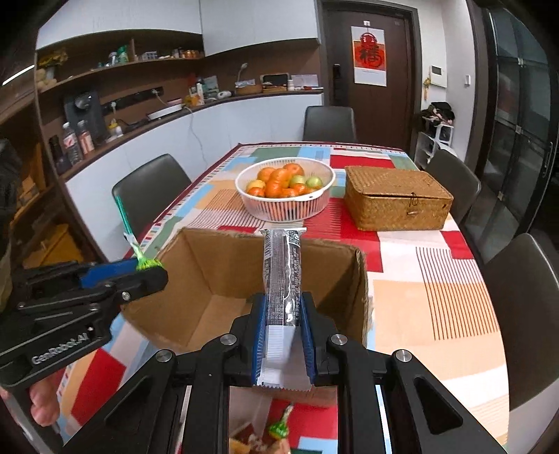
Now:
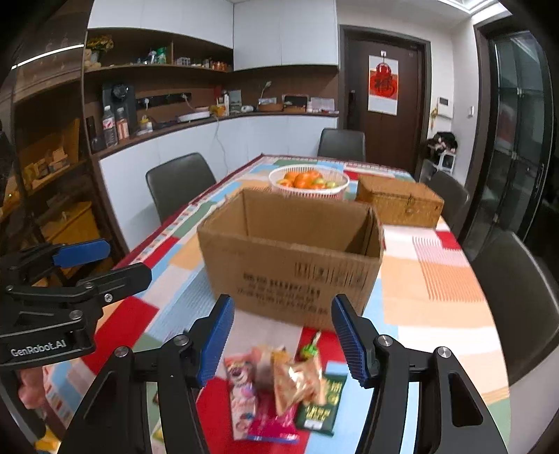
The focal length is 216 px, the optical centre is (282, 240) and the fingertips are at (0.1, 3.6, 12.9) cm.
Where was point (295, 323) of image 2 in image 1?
[263, 393]
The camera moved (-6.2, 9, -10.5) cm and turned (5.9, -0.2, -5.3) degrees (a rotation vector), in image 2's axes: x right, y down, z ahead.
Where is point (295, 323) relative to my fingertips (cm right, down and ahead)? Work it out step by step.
In image 1: (263, 393)
Lens distortion: too large to triangulate
Depth ~ 30.6 cm
Right of the camera ~ 1.9 cm
Down from the camera ~ 12.3 cm
From the fingertips = (right, down, depth) - fingertips = (1.9, 12.3, 30.6) - (0.1, 3.6, 12.9) = (1.8, 8.7, 17.7) cm
Would closing now pinch that exact spot? no
